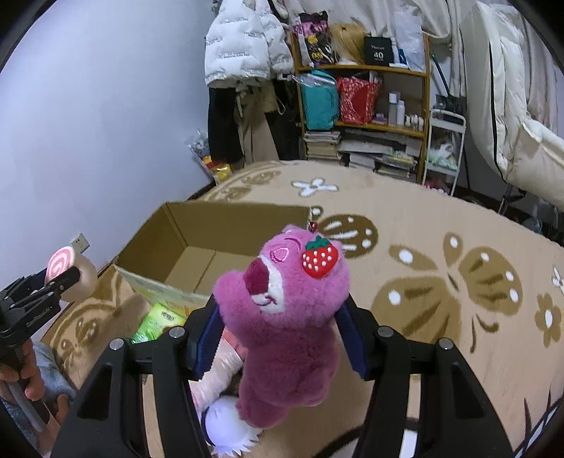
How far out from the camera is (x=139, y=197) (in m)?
1.031

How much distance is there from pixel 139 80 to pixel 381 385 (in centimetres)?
135.9

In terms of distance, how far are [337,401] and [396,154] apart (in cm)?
118.1

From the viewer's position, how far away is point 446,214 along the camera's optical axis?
0.385m

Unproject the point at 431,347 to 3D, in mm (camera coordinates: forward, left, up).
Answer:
(63, -60, -46)

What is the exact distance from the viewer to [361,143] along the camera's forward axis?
1076 millimetres

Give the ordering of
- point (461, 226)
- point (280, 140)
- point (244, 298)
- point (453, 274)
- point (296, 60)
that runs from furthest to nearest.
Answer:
1. point (280, 140)
2. point (296, 60)
3. point (461, 226)
4. point (453, 274)
5. point (244, 298)

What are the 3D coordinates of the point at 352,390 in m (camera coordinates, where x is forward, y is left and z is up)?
(0.189, -0.080, -0.177)

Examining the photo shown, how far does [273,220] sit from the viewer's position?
29.7 cm

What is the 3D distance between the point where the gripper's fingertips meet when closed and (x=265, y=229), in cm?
18.9

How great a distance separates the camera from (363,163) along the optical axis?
3.648 ft

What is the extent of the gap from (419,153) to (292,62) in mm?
824

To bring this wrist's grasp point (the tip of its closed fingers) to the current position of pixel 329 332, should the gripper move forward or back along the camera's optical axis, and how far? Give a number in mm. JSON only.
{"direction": "back", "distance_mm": 32}

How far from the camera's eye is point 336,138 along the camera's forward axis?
1074 millimetres

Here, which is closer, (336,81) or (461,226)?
(461,226)

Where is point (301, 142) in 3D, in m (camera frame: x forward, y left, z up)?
(1.194, -0.120, 0.535)

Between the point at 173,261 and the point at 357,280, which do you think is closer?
the point at 357,280

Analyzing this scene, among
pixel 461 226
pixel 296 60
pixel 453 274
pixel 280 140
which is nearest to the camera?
pixel 453 274

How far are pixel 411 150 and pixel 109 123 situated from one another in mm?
1594

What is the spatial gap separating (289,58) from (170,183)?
3.224ft

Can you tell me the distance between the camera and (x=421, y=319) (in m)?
0.234

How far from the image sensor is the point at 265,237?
0.321m

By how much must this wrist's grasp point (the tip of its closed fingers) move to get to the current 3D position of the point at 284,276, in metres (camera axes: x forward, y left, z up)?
(-0.037, 0.000, 0.018)

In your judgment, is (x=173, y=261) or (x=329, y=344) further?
(x=173, y=261)

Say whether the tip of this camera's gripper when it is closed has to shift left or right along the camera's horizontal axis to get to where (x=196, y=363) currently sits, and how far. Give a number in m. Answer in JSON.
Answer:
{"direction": "left", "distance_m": 0.031}

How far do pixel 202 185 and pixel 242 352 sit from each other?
4.477 feet

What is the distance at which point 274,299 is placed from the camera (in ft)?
0.297
